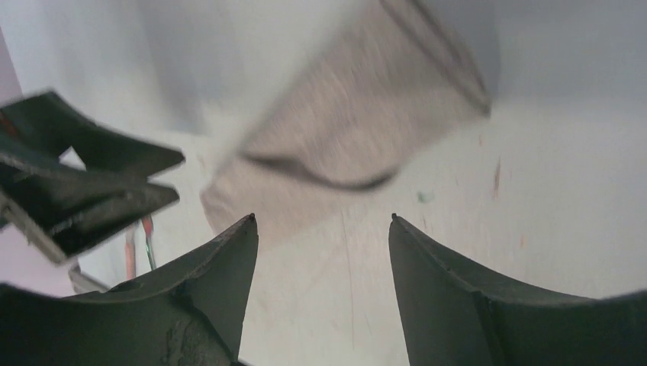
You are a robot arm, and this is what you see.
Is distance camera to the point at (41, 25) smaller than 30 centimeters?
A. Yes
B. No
B. No
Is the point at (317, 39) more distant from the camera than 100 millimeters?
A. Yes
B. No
A. Yes
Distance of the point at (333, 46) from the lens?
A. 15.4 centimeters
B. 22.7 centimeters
B. 22.7 centimeters
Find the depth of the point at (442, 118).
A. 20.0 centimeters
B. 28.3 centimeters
A. 20.0 centimeters
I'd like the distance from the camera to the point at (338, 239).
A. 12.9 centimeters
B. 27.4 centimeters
B. 27.4 centimeters
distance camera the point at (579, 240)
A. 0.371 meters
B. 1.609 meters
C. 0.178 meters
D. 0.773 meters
C. 0.178 meters
